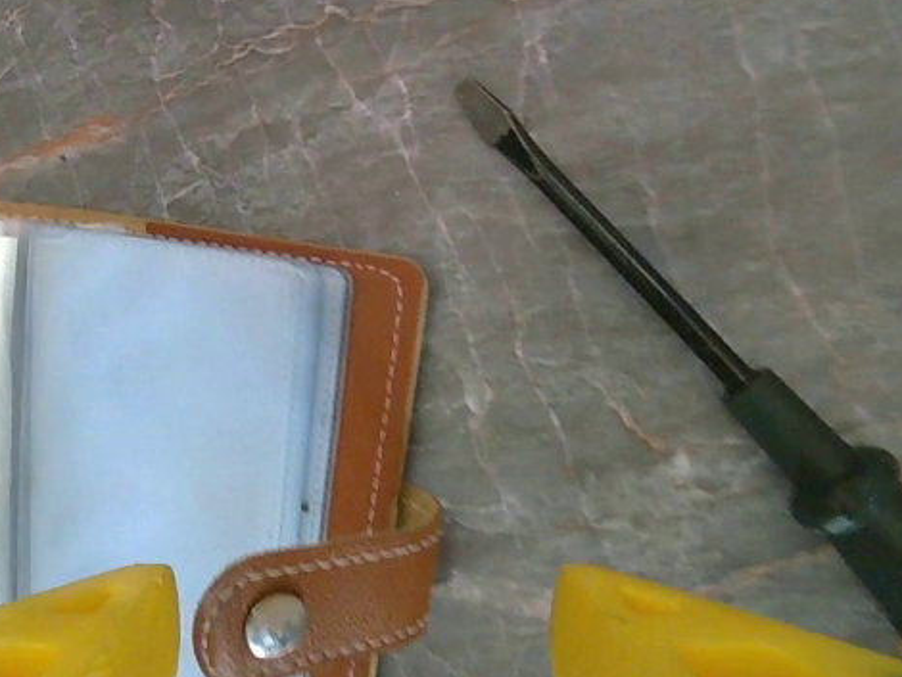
Pushing it toward the image centre, which direction does the screwdriver at (895, 541) go: right or left?
left
Suppose a toy car drives from the screwdriver at (895, 541) straight to the photo's right side. Does it have to cross the middle of the photo?
no
